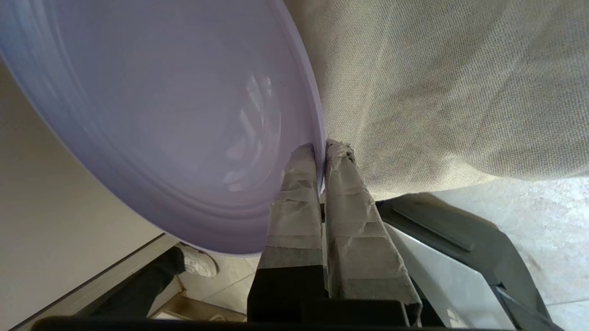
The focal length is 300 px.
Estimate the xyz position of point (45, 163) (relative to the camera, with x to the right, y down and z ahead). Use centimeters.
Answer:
(-19.0, -0.3, 22.4)

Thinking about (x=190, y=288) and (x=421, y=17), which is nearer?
(x=421, y=17)

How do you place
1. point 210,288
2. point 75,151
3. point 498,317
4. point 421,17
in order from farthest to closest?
1. point 210,288
2. point 498,317
3. point 75,151
4. point 421,17

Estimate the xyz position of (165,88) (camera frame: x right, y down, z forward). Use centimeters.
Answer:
(-8.6, -5.3, 19.7)

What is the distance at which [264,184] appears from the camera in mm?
192

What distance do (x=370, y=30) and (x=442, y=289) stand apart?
0.419 metres

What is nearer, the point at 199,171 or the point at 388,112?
the point at 388,112

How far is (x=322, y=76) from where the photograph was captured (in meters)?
0.161

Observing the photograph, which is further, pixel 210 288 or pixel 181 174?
pixel 210 288

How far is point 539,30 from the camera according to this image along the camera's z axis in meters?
0.102

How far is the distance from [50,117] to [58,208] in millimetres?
81

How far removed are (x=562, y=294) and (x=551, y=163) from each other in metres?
0.666

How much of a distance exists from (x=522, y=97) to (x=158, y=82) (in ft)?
0.656

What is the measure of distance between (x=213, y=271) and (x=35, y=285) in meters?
1.152

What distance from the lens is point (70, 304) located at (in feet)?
0.739

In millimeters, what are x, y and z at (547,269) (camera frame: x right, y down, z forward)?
(495, 197, 565)

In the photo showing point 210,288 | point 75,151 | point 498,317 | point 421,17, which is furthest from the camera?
point 210,288

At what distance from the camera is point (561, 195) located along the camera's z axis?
505 millimetres

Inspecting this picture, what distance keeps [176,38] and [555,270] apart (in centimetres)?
74.2

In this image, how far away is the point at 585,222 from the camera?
50.3cm

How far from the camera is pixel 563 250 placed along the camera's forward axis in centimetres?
53.7

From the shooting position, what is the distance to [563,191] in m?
0.501

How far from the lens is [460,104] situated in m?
0.130
